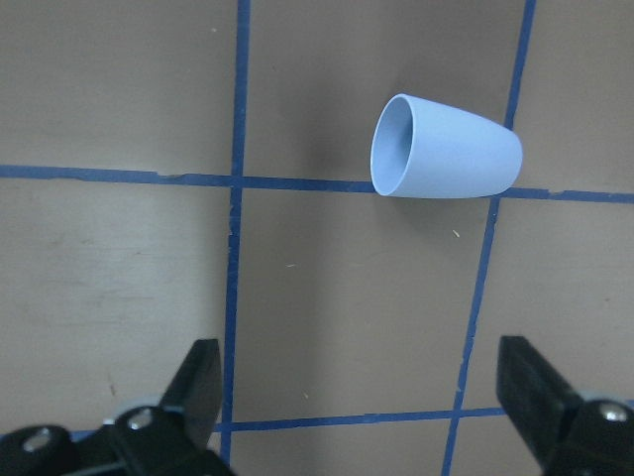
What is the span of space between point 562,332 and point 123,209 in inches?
17.58

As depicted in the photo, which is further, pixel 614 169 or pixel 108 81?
pixel 614 169

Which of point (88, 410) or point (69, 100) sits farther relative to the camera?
point (88, 410)

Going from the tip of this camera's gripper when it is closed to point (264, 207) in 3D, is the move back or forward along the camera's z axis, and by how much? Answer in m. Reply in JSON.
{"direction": "forward", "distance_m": 0.238}

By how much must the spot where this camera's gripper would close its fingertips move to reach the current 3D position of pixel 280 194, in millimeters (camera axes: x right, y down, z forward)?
(-49, -74, 237)

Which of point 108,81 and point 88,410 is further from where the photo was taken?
point 88,410

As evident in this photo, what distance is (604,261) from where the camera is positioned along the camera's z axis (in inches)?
18.65

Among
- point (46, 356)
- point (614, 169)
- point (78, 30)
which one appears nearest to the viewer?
point (78, 30)

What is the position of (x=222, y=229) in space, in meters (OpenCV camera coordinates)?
(-0.088, -0.006, 0.395)

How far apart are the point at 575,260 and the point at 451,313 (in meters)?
0.138

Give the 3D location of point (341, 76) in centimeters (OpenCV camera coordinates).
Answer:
(1.3, -13.0, 37.9)

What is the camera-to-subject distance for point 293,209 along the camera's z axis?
15.83 inches

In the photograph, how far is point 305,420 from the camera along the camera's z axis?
46.2cm

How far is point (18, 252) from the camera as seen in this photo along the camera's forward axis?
0.371 metres

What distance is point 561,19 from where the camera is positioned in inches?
15.64

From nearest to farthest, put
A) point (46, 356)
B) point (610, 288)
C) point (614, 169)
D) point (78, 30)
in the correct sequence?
point (78, 30)
point (46, 356)
point (614, 169)
point (610, 288)

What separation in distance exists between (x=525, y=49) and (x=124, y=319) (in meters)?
0.418

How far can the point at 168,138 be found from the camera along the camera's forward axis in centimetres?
36.8

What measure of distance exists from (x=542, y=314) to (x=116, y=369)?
0.417 m

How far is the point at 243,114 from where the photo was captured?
1.224ft

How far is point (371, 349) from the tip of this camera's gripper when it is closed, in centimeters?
30.5

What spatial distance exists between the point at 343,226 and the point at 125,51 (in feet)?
0.726

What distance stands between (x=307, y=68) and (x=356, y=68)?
0.040 meters

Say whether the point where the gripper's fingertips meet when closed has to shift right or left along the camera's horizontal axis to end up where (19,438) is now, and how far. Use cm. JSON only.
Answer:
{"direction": "left", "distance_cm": 7.3}

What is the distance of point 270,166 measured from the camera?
1.274ft

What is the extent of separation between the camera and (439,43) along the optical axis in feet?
1.265

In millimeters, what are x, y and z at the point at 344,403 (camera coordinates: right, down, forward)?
(19, 167, 464)
